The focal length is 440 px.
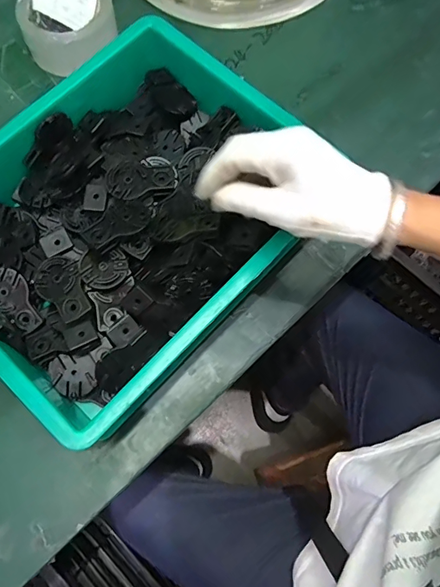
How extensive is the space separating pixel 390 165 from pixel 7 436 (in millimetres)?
501

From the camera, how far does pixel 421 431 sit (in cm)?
50.6

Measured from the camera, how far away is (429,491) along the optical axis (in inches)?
15.25

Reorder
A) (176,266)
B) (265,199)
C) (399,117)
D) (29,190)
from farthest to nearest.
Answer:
(399,117) > (29,190) > (176,266) > (265,199)

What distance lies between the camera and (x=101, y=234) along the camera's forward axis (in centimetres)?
37.2

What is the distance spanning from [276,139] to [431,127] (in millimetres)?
302

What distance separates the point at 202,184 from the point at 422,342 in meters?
0.45

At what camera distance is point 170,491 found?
57.6 centimetres

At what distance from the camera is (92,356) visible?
1.228 feet

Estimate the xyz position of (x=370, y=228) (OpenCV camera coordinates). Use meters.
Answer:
(0.100, -0.043, 0.304)

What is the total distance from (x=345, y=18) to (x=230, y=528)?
0.65m

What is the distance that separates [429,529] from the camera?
1.153ft

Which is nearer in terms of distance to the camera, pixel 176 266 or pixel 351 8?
pixel 176 266

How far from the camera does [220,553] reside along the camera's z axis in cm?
52.9

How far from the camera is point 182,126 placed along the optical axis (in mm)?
469

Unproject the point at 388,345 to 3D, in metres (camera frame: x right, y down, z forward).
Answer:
(0.232, 0.074, 0.624)

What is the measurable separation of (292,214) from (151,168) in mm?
165

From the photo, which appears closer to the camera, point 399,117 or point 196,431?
point 399,117

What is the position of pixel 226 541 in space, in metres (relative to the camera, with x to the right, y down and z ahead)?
(0.008, 0.311, 0.533)

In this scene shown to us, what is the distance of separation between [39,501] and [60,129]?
349mm

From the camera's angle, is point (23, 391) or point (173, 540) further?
point (173, 540)

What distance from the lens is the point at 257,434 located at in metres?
1.10

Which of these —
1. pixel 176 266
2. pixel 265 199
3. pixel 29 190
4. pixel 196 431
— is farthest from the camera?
pixel 196 431
